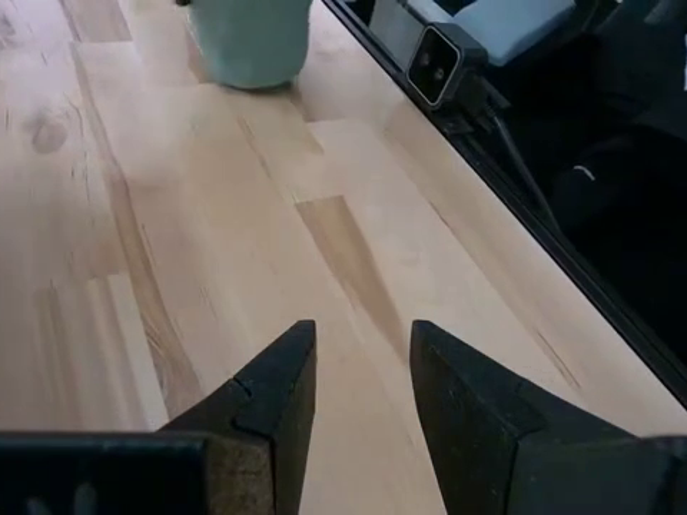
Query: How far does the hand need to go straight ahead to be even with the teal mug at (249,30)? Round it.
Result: Roughly 8 inches
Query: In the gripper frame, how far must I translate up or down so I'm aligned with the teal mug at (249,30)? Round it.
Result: 4 inches up
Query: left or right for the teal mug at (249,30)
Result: Left
